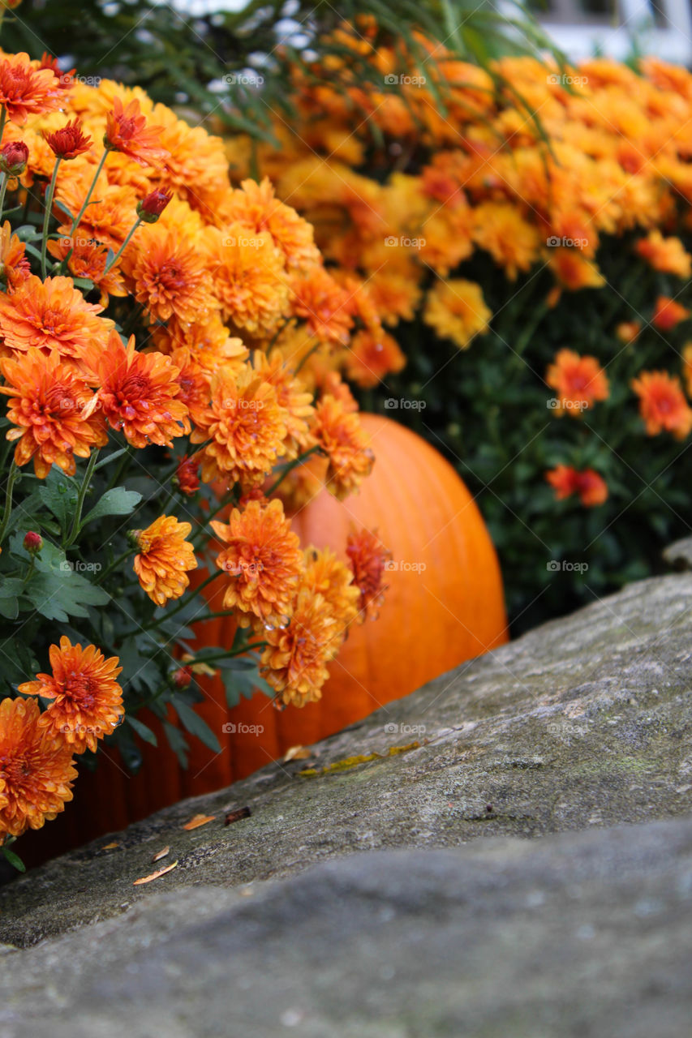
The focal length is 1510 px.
Give me the depth of the green stem at pixel x=48, y=216. Give it in cm.
59.3 cm
Tell me the distance between the camera and the orange chrysanthemum at pixel x=260, y=564. Give it in cm.
62.5 cm
For the log: distance between the orange chrysanthemum at pixel x=260, y=564 and the green leaf at pixel x=62, y=586, in cm?
8.3 cm
Work out how far the green leaf at pixel x=62, y=586 is from the camera's viewpoint. Give it in cm.
59.5 cm
Estimate the distance from the camera to the point at x=184, y=313. Give it in cm.
62.9 cm
Please give distance of the green stem at pixel x=48, y=216 from the point at x=607, y=778. Give it in cm.
30.6 cm
How far are the point at x=226, y=250 and the point at x=184, y=313 from each other, in cm?
5.7 cm
please estimate depth for the point at x=607, y=778
Give it in cm.
56.7 cm
